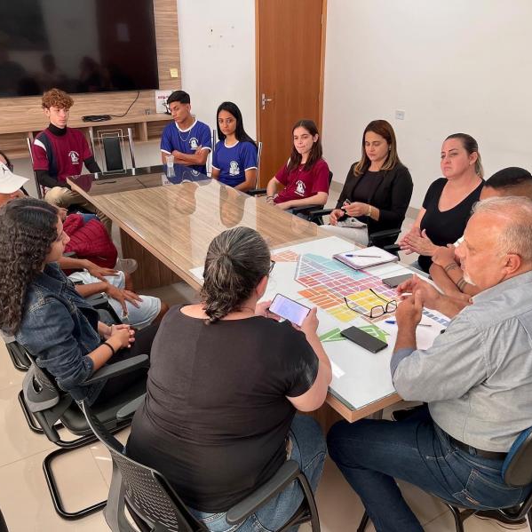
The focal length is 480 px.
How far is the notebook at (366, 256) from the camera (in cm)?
226.0
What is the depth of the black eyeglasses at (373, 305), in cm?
183.5
